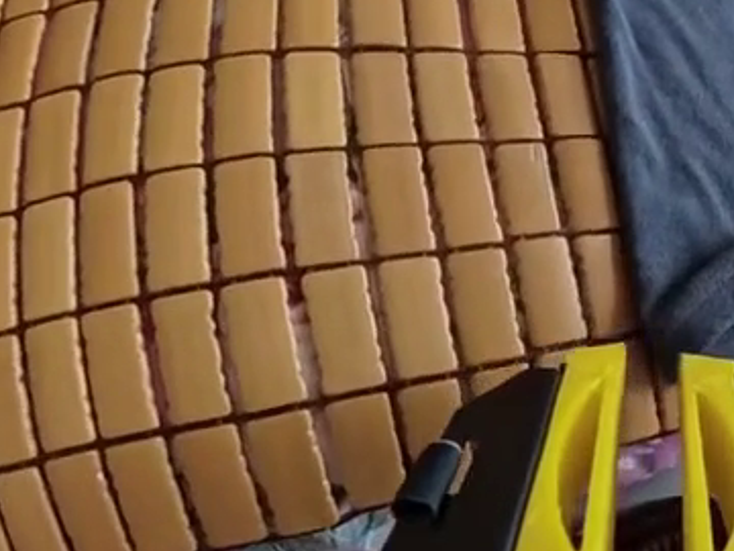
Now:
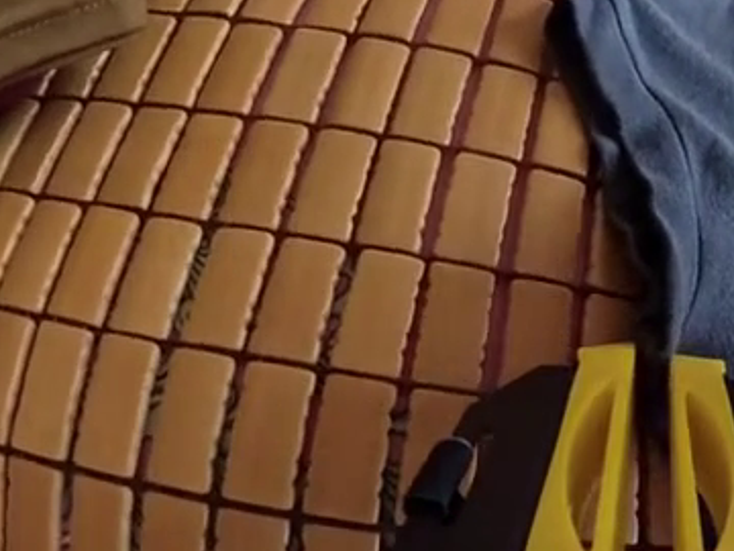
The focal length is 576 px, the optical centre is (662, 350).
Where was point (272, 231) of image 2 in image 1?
out of view
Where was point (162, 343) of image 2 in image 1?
out of view
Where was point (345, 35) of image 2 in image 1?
out of view
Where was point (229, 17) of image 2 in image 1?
out of view
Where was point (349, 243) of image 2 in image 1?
out of view
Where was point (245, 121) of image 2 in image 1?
out of view
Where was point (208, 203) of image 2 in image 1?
out of view
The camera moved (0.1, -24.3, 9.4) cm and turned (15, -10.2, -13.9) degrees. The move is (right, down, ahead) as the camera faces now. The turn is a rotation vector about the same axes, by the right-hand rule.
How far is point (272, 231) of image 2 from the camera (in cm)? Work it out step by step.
Same point in image 1: out of view, so can't triangulate
Depth by eye ≈ 14.6 cm
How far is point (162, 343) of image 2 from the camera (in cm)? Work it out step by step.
Same point in image 1: out of view, so can't triangulate
Depth by eye ≈ 12.5 cm
